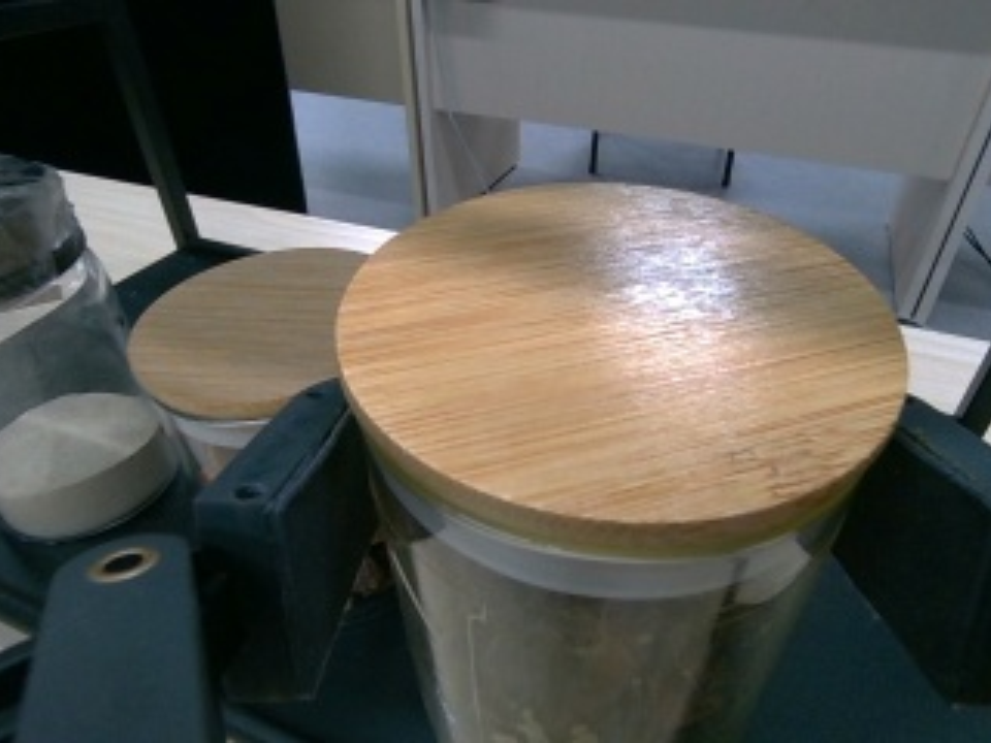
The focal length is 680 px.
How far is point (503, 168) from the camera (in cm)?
204.5
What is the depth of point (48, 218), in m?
0.169
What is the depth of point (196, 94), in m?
1.080
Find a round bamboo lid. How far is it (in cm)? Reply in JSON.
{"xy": [620, 351], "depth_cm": 6.5}
